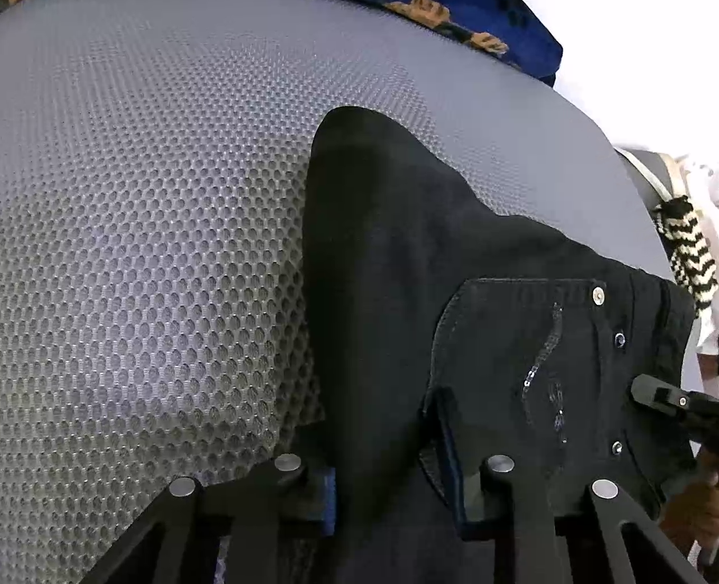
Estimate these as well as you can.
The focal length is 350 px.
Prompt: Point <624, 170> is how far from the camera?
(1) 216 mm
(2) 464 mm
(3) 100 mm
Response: 2

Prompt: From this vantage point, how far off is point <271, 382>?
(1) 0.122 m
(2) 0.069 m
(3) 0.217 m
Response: 1

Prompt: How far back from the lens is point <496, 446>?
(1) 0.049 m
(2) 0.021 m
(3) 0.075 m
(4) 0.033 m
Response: 3

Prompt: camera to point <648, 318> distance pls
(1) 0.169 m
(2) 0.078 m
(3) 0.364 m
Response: 1

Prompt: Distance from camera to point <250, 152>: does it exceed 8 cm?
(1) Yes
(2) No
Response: 1

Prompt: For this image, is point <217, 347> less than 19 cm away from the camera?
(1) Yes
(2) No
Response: 1

